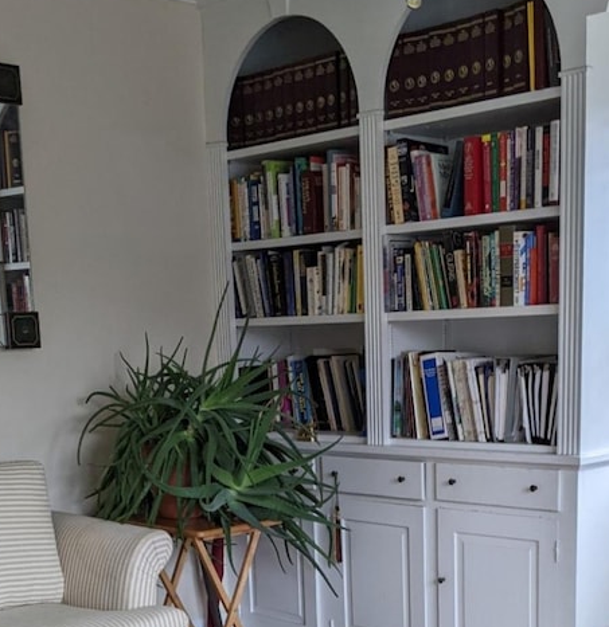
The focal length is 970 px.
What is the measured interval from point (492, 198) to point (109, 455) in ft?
5.64

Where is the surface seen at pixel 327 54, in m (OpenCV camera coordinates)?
(0.09, -0.97, 3.58)

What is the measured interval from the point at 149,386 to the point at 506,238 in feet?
4.43

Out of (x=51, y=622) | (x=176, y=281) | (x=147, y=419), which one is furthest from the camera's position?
(x=176, y=281)

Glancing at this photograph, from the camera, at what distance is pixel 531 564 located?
293 centimetres

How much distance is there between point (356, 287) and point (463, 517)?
90 cm

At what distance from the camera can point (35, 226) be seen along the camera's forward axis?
347cm

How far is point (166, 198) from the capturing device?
3.84 meters

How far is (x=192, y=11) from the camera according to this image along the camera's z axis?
3.91m

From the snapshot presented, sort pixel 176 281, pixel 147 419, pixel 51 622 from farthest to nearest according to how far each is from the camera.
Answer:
pixel 176 281 → pixel 147 419 → pixel 51 622

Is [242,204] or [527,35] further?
[242,204]

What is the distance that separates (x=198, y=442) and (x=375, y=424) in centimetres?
61

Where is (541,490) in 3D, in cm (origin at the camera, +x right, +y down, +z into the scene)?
(72, 54, 291)

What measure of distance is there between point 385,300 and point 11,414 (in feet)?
4.46

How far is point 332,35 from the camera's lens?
3673 mm

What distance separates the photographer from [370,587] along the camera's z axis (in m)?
3.37

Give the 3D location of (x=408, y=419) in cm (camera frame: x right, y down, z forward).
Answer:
(36, 36, 331)

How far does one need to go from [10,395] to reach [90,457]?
1.32ft

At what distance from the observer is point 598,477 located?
291 cm

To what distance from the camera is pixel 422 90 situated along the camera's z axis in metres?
3.23

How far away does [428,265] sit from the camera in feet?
10.6

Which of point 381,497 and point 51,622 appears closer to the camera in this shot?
point 51,622

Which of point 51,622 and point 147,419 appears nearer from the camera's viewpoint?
point 51,622
